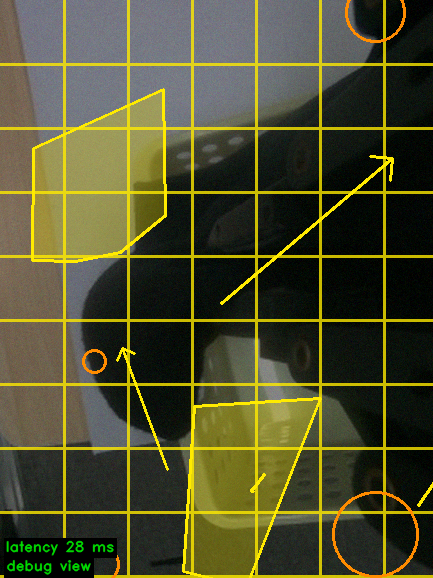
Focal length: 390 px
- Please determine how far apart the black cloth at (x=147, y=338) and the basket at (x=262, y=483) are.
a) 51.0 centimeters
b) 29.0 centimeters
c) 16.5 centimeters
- c
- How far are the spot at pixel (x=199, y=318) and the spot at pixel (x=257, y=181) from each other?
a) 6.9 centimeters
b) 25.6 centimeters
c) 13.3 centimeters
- a
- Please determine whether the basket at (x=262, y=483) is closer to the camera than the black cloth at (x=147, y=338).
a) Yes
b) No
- b
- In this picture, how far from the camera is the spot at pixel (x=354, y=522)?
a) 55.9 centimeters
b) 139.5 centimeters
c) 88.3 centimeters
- c
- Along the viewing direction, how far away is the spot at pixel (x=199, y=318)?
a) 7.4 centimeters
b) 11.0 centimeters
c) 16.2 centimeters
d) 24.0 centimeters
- b
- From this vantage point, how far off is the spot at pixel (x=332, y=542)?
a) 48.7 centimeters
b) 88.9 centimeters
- b
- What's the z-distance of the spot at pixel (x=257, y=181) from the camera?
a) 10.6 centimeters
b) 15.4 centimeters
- b
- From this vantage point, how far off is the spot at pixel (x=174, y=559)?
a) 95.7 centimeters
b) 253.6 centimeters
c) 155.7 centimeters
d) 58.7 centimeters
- a
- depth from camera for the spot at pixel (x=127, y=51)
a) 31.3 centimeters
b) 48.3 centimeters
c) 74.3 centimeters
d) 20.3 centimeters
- a
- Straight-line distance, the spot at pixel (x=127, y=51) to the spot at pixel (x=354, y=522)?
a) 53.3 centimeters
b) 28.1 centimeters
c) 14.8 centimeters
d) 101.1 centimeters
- d
